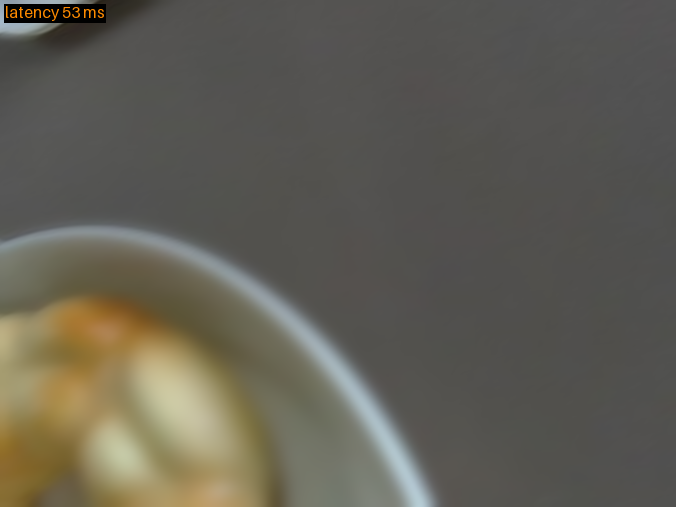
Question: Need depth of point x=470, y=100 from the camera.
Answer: 33.3cm

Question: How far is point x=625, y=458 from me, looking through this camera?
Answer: 30.2cm

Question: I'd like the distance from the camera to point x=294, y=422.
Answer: 19.7cm

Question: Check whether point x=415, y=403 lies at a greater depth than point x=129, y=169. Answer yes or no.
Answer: No

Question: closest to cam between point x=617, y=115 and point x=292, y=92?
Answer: Point x=617, y=115

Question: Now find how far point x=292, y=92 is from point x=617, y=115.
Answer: 12.8cm

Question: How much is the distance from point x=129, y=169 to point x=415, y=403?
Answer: 15.9cm

